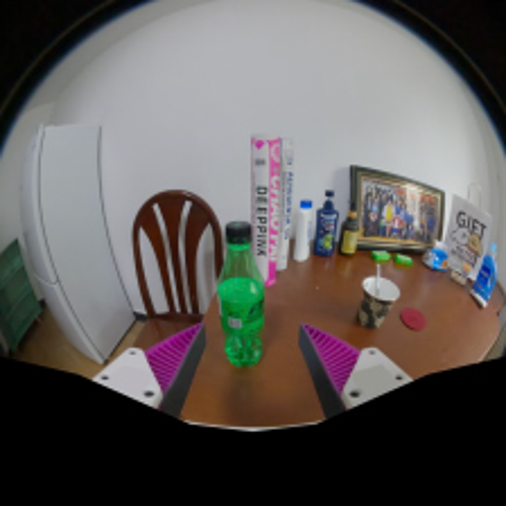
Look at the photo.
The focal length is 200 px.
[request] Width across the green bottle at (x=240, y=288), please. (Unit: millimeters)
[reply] 57
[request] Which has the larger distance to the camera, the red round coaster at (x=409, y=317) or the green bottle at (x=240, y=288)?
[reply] red round coaster
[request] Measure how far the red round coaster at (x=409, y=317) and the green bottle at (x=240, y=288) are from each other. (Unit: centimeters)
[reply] 46.6
